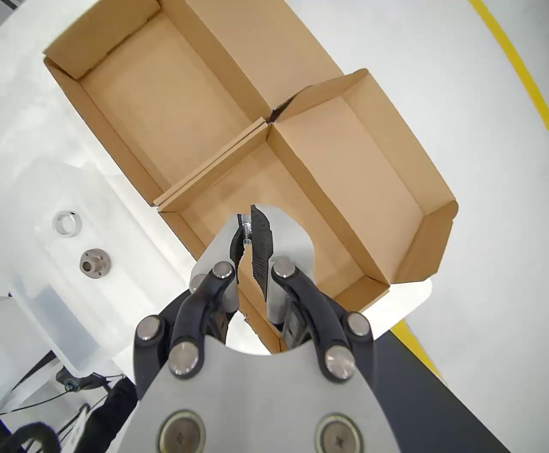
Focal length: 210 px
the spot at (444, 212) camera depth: 15.2 inches.
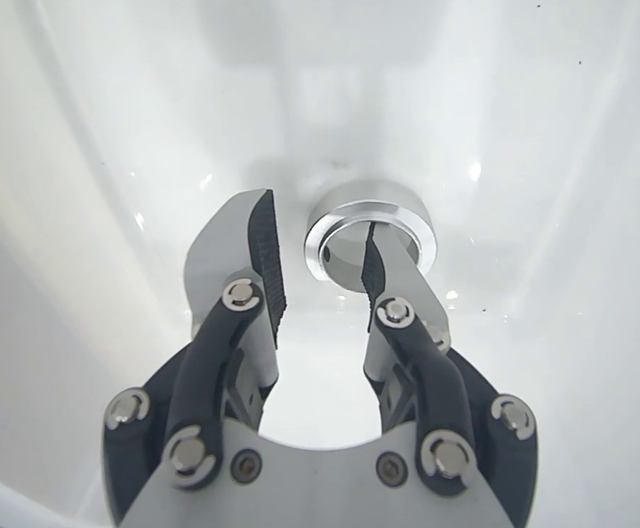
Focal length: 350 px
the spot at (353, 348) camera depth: 7.7 inches.
